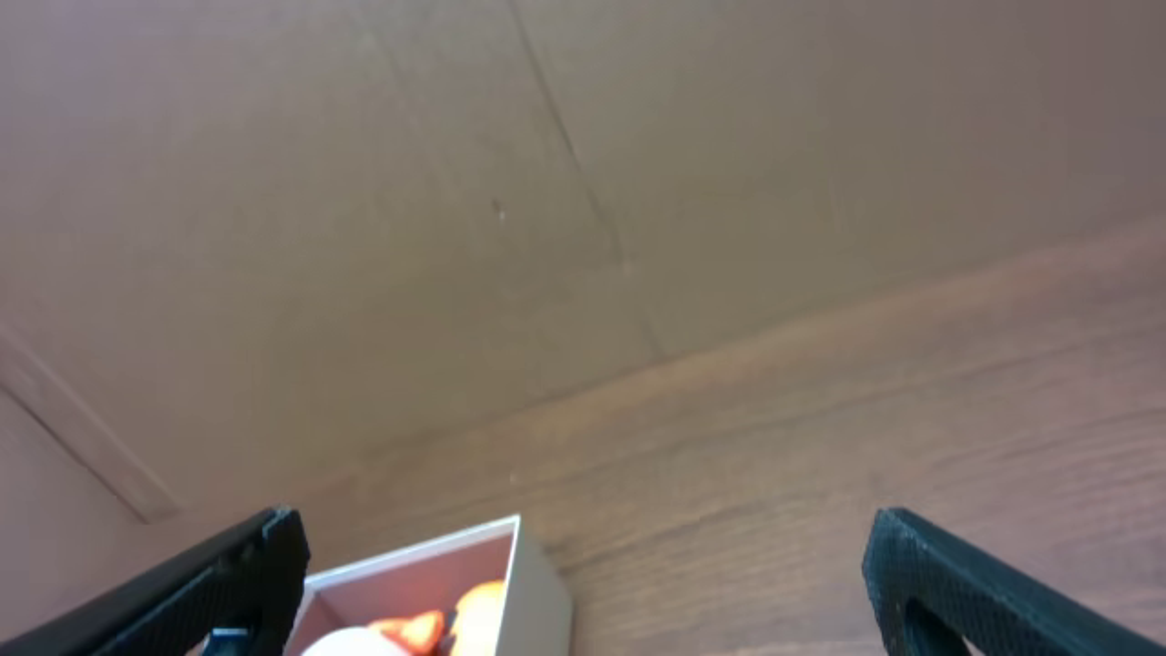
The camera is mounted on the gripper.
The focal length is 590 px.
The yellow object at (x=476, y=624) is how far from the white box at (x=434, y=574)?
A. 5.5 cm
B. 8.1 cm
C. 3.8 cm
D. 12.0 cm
B.
